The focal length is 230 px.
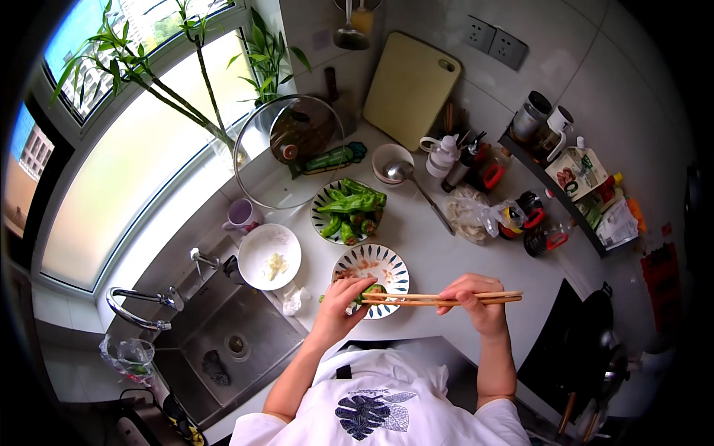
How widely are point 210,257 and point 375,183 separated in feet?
2.040

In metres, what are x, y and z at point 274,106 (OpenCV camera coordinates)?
(-0.223, -0.324, 0.572)

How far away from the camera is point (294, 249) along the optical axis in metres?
0.648

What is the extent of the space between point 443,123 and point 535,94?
1.130ft

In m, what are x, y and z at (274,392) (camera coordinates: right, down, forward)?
(-0.148, 0.331, 0.326)

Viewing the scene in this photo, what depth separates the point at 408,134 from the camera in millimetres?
759

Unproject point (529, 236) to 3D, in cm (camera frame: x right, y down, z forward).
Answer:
(63.2, 6.0, 63.5)

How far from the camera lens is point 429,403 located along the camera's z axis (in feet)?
0.717

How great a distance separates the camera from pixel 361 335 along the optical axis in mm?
566

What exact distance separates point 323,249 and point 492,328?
1.591 ft

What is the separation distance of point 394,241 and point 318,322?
378 mm

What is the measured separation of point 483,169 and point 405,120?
314 millimetres

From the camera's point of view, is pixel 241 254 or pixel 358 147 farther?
pixel 358 147

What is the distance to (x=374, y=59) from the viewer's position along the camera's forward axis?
65.9 centimetres

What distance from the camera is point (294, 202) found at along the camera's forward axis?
1012mm

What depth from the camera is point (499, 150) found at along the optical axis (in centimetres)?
56.7

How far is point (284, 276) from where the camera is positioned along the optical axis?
63.3 centimetres

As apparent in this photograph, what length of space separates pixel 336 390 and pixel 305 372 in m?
0.086

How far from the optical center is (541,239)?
22.61 inches
